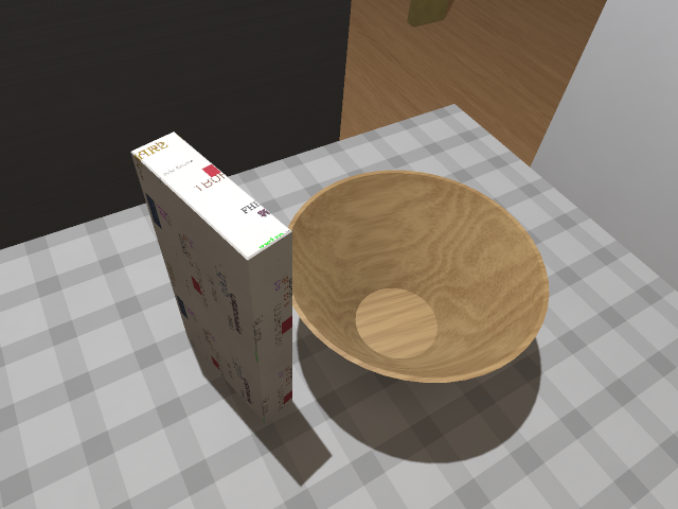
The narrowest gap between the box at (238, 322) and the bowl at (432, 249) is 0.014 meters.
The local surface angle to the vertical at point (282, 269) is 0°.
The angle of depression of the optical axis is 50°.
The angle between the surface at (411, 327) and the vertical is 90°.
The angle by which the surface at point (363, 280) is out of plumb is 35°.
